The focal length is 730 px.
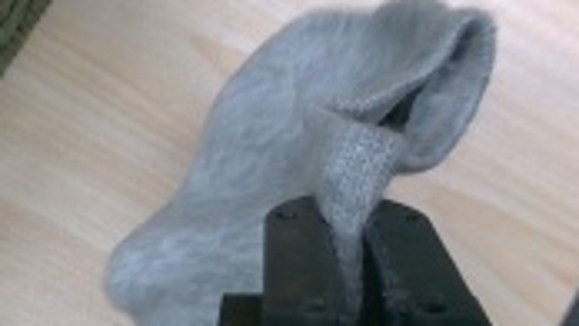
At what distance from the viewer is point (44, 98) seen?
8.51 inches

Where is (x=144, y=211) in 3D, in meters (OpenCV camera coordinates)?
(-0.044, 0.015, 0.218)

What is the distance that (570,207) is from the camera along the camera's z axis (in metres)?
0.230

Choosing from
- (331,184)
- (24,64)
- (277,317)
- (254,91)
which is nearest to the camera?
(277,317)

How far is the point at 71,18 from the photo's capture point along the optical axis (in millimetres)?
218

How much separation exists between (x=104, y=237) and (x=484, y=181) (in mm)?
118

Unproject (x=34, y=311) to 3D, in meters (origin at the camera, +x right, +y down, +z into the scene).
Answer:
(-0.077, 0.045, 0.214)

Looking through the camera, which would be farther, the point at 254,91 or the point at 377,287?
the point at 254,91

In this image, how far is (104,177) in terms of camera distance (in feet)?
0.713

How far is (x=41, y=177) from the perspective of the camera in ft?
0.707

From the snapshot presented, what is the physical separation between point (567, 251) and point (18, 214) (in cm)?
17.0

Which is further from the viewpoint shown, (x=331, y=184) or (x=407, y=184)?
(x=407, y=184)

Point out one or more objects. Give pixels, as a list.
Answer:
- grey sock (307, 128)

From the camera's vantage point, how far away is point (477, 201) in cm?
22.7

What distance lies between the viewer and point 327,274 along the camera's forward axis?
0.284ft

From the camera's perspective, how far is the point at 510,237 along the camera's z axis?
0.748ft

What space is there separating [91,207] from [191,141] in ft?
0.118

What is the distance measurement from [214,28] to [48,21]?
4.9 centimetres
